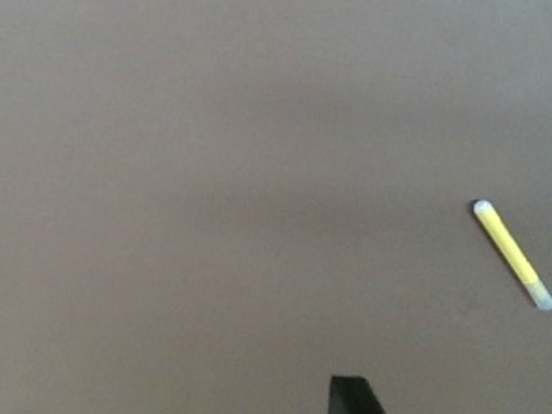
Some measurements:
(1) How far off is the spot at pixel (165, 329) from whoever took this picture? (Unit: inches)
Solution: Estimated at 27.3 inches.
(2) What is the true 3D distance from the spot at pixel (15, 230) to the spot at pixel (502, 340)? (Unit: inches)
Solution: Looks like 19.0 inches.
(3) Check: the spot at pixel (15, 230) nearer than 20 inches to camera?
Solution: no
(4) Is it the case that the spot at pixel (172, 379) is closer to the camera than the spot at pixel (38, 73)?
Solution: no
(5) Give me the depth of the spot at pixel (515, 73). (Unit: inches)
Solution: I'd estimate 26.8 inches.
